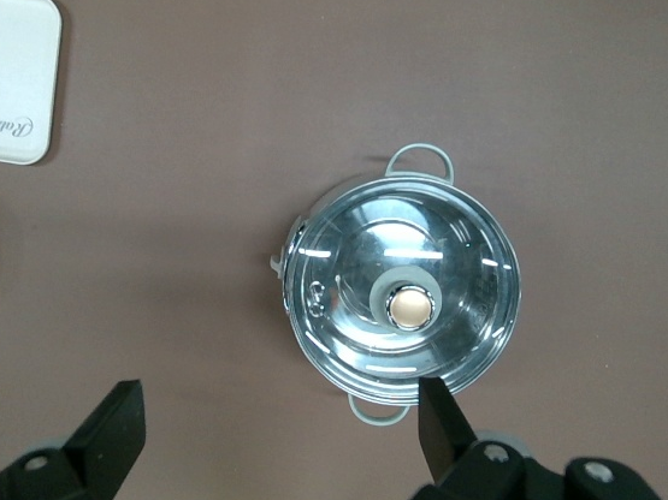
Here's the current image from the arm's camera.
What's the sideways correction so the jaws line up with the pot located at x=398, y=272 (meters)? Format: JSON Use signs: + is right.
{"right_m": 0.10}
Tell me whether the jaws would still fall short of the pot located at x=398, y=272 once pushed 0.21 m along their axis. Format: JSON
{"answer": true}
